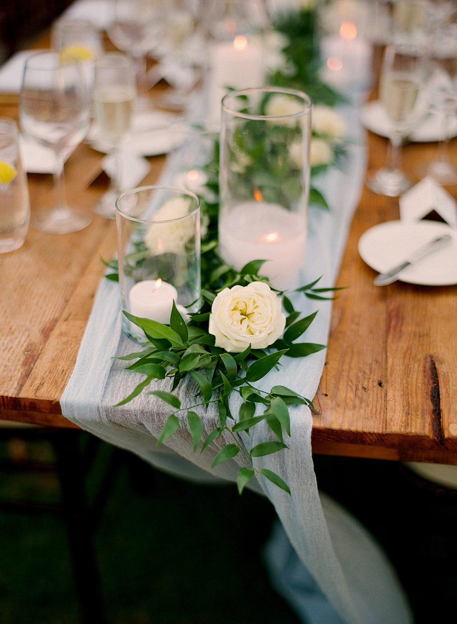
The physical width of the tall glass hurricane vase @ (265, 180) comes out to 10.0 centimeters.
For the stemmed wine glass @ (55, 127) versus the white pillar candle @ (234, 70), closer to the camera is the stemmed wine glass.
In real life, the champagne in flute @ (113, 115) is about 21.7 centimeters long.
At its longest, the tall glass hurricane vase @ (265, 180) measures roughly 22.5 centimeters.
